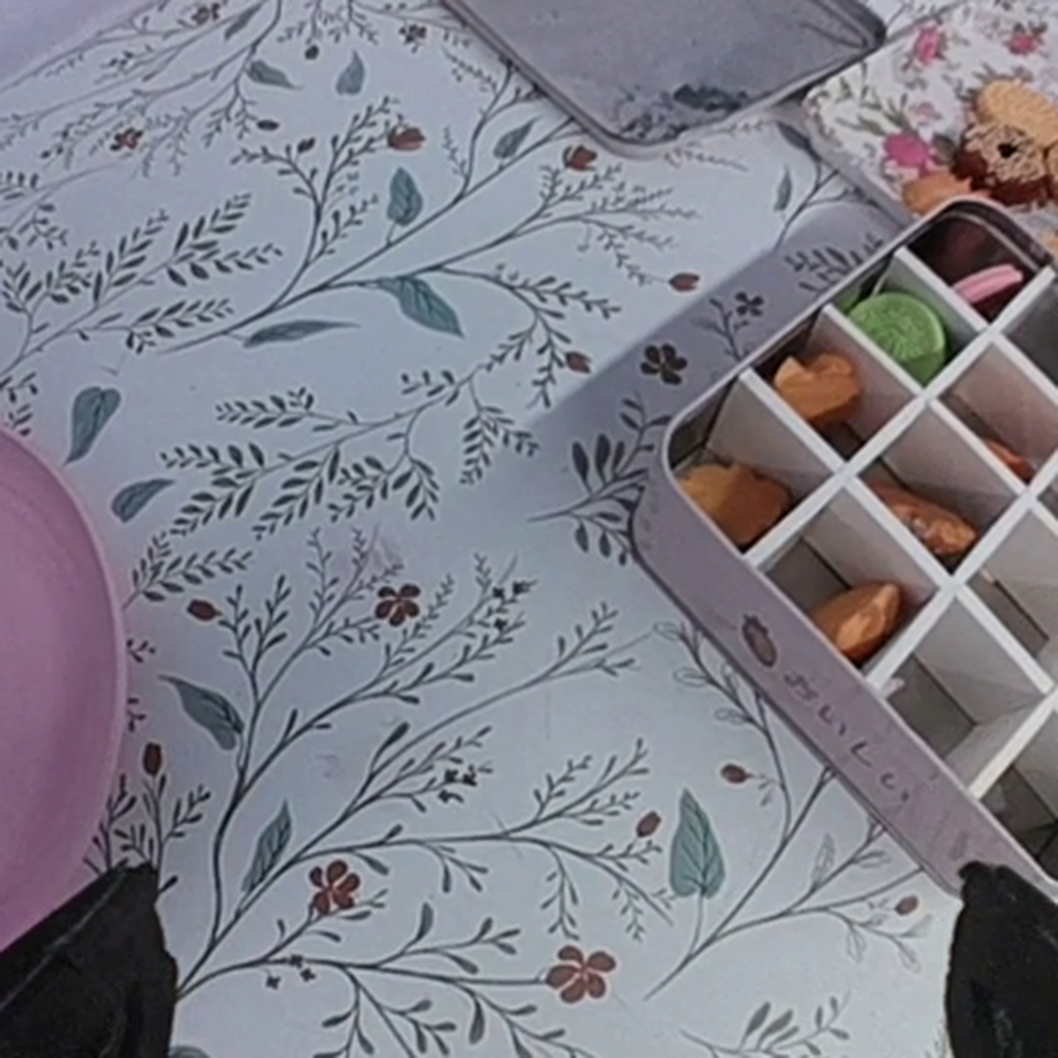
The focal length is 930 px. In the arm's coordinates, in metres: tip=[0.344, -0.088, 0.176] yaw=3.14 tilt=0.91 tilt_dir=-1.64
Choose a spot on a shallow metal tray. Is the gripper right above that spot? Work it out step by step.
Shallow metal tray: pixel (653, 9)
Going straight down, the gripper lands at: (512, 905)
Offset right in the image ≈ 0.061 m
Offset up in the image ≈ 0.394 m
Image right, in the arm's axes = (cos(yaw), sin(yaw)) = (cos(3.14), sin(3.14)) = (-1.000, 0.002)
Image up, in the arm's axes = (-sin(yaw), cos(yaw)) = (-0.002, -1.000)
Move = offset right * image right + offset up * image up = 0.061 * (-1.000, 0.002) + 0.394 * (-0.002, -1.000) = (-0.062, -0.394) m
Goal = tip + move = (0.344, -0.088) + (-0.062, -0.394) = (0.282, -0.482) m
Distance to move = sqrt((-0.062)^2 + (-0.394)^2) = 0.399 m
Lined up (within 0.02 m)? 0.399 >= 0.02, so no
